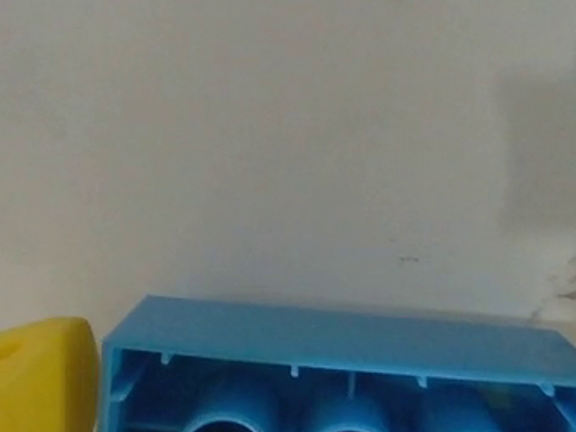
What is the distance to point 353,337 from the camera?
0.095m

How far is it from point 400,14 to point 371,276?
0.136 ft

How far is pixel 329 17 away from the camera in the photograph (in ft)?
0.328

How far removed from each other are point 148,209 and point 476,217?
5.2 centimetres

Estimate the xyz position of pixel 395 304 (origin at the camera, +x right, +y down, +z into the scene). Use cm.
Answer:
(1.7, 1.4, 10.7)

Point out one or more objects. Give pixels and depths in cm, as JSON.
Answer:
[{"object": "blue brick", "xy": [348, 361], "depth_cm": 8.6}]

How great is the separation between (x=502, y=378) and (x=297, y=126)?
47 millimetres

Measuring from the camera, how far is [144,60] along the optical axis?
4.03 inches

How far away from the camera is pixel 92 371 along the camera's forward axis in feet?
0.314

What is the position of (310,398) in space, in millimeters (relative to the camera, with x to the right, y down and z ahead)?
(3, 25, 94)

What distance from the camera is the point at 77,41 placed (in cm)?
10.2

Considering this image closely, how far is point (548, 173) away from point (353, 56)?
3.6 cm

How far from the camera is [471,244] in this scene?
10.4cm

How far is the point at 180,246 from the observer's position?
10.7 centimetres

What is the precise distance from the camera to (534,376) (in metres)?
0.084
